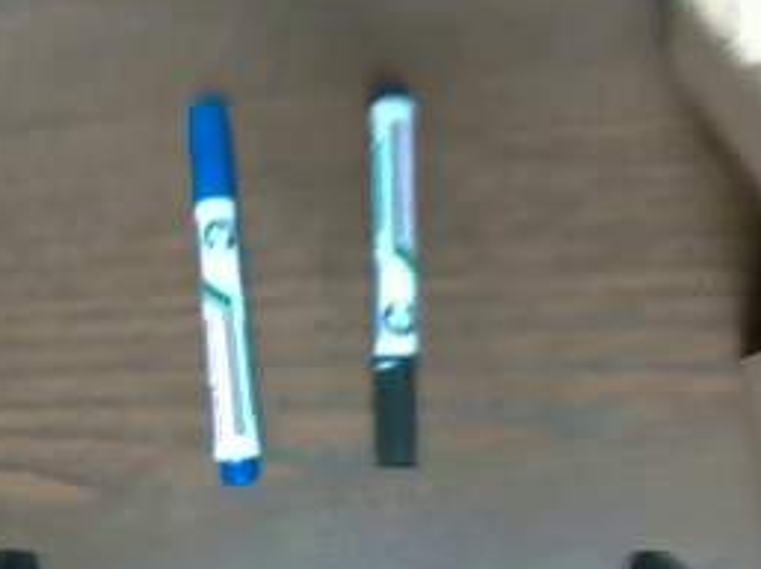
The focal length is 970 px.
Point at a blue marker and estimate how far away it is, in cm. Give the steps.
Location: (211, 140)
Edges: (207, 98), (240, 485)
Span in pixels = √((240 - 207)² + (485 - 98)²) = 388 px
Actual span ≈ 14.3 cm
Distance = focal length × actual span / span in pixels = 970 × 14.3 / 388 = 35.8 cm
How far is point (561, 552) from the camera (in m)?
0.325
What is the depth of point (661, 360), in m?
0.335
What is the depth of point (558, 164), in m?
0.353
